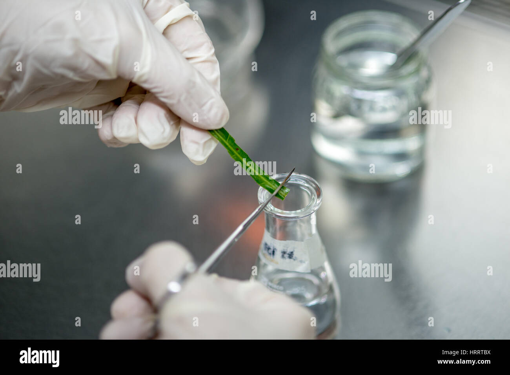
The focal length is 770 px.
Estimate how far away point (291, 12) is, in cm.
63.7
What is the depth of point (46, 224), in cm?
51.1
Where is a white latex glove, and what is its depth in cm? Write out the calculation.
Location: (200, 305)
Edge pixels: (120, 294), (310, 320)
Size in pixels = √((310 − 120)² + (320 − 294)²) = 192 px
True size ≈ 8.7 cm
Depth = focal length × true size ÷ size in pixels = 770 × 8.7 ÷ 192 = 34.9 cm
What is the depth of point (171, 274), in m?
0.348
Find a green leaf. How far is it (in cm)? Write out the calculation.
Location: (249, 163)
Edge pixels: (213, 129), (285, 198)
Size in pixels = √((285 − 213)² + (198 − 129)²) = 100 px
True size ≈ 5.1 cm
Depth = focal length × true size ÷ size in pixels = 770 × 5.1 ÷ 100 = 39.3 cm
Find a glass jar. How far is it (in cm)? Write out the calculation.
Location: (369, 96)
Edge pixels: (367, 10), (372, 180)
Size in pixels = √((372 − 367)² + (180 − 10)²) = 170 px
True size ≈ 11.3 cm
Depth = focal length × true size ÷ size in pixels = 770 × 11.3 ÷ 170 = 51.2 cm
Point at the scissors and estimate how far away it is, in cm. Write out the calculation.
Location: (217, 252)
Edge pixels: (157, 306), (295, 168)
Size in pixels = √((295 − 157)² + (306 − 168)²) = 195 px
True size ≈ 8.8 cm
Depth = focal length × true size ÷ size in pixels = 770 × 8.8 ÷ 195 = 34.7 cm
